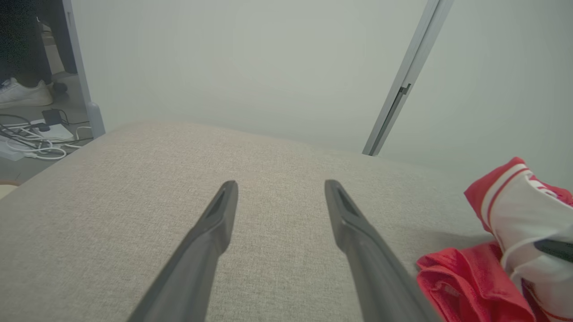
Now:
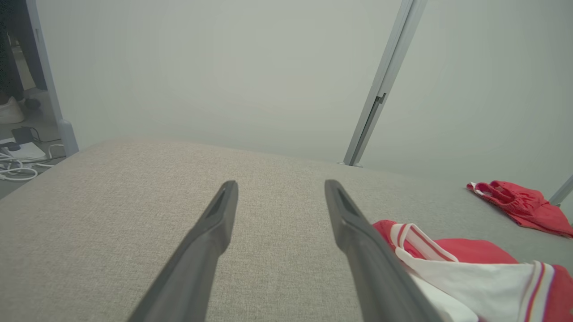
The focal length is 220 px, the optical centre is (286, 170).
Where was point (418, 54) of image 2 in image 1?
[447, 44]
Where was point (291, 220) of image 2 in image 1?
[315, 203]
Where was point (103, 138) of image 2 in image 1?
[128, 122]
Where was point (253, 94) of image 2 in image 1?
[274, 81]
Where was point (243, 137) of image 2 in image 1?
[263, 124]
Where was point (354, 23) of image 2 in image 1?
[381, 10]
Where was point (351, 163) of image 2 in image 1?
[369, 154]
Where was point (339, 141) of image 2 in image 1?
[359, 131]
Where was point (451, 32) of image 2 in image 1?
[483, 21]
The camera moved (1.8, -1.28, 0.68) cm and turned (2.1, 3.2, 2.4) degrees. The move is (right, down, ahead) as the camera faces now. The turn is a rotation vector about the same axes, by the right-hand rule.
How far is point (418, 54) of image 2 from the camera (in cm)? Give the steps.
In image 1: (447, 44)
Lens distortion: too large to triangulate
Estimated depth ≈ 64.4 cm
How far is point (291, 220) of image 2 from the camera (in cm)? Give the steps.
In image 1: (315, 203)
Lens distortion: small
With the camera's turn undone = (315, 203) rotated by (-2.1, -3.2, -2.4) degrees = (304, 210)
Shift in x = 304 − 291 = 13 px
Pixels from centre = 304 − 286 = 18 px
Depth = (focal length × move right − pixels from centre × move ahead) ÷ shift = (220 × 1.8 − 18 × 0.68) ÷ 13 = (396 − 12.24) ÷ 13 = 383.76 ÷ 13 = 29.5 cm
